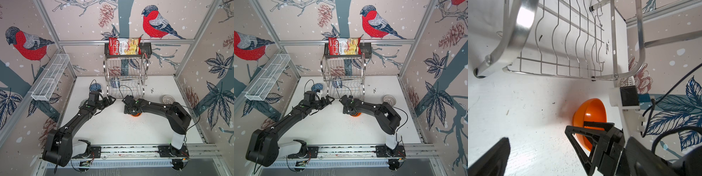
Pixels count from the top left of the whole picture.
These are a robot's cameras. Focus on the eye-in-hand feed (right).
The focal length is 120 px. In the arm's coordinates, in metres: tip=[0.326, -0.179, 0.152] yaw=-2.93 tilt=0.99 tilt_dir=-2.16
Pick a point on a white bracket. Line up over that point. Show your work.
White bracket: at (625, 117)
Going straight down, the gripper lands at: (499, 119)
Offset right in the image: about 0.147 m
Offset up in the image: about -0.001 m
Image right, in the arm's axes = (cos(yaw), sin(yaw)) = (cos(-2.93), sin(-2.93)) = (-0.978, -0.210)
Image up, in the arm's axes = (-sin(yaw), cos(yaw)) = (0.210, -0.978)
Move = offset right * image right + offset up * image up = 0.147 * (-0.978, -0.210) + (-0.001) * (0.210, -0.978) = (-0.144, -0.030) m
New position = tip + move = (0.326, -0.179) + (-0.144, -0.030) = (0.182, -0.209) m
Length of the move = sqrt((-0.144)^2 + (-0.030)^2) = 0.147 m
Lined up before moving (within 0.02 m)? 0.147 >= 0.02, so no
